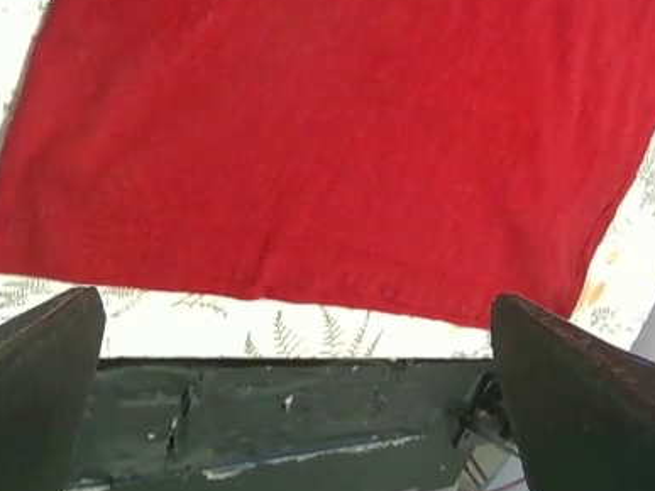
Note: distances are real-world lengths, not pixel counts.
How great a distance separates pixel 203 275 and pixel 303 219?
5.7 centimetres

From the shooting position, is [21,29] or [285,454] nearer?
[21,29]

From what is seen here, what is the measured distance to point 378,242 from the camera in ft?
1.219

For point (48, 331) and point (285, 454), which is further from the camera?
point (285, 454)

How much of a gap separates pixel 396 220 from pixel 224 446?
157mm

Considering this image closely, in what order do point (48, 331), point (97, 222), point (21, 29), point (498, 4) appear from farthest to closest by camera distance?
point (498, 4), point (97, 222), point (21, 29), point (48, 331)

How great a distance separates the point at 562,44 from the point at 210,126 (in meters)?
0.252

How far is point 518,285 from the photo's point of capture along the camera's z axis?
1.671 feet

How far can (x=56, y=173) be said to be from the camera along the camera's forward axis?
0.747 feet

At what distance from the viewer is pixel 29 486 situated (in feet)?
0.363

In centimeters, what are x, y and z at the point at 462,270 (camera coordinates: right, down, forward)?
(9.0, 1.6, 44.6)

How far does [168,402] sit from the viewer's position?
0.321m

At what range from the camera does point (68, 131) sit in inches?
8.82

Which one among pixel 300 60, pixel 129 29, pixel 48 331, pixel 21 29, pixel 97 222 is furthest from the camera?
pixel 300 60

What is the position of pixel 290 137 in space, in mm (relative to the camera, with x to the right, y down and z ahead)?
(-17, -48, 293)

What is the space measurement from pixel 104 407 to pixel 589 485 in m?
0.241

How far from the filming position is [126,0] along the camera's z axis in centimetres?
21.8

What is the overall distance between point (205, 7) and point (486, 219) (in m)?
0.259

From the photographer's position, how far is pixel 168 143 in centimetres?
25.3

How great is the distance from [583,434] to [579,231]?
0.472 metres

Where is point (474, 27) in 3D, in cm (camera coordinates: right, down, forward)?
(7.7, -11.3, 34.5)

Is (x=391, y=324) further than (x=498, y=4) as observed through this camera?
Yes

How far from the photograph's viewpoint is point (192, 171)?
266 mm
